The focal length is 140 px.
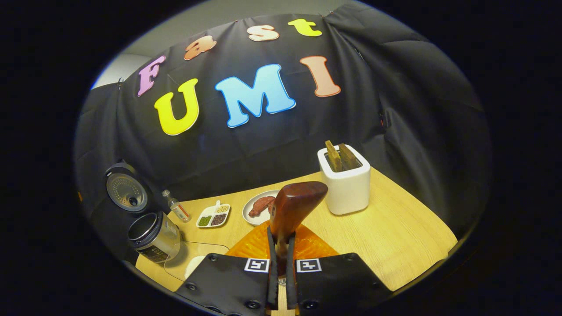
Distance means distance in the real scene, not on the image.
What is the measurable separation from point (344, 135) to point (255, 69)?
61.1cm

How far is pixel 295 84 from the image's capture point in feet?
1.952

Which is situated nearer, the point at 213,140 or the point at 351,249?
the point at 351,249

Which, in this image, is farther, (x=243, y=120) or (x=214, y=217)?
(x=243, y=120)

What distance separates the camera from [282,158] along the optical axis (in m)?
0.716

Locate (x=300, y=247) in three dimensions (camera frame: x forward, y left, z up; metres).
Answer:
(0.088, -0.014, -0.075)

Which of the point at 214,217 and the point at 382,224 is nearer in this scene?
the point at 382,224

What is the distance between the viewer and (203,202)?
66.8 cm

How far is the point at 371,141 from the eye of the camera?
71.5cm

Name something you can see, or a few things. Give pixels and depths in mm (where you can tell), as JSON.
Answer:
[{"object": "small bottle", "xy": [178, 210], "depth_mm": 468}, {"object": "wooden table", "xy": [395, 237]}, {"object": "wooden spoon", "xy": [295, 206], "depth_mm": 83}, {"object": "white toaster", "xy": [347, 184], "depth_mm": 300}, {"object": "clear container", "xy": [193, 259]}, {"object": "cooker", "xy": [151, 237]}]

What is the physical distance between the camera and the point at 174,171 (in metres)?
0.666

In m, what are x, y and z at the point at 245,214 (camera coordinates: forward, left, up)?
(0.477, 0.136, -0.225)

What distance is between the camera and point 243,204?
1.879ft

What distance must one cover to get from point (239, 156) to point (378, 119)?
838 millimetres

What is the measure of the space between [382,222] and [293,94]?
686mm

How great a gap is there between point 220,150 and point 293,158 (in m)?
0.378

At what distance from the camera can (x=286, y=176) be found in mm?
752

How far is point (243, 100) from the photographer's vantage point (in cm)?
59.8
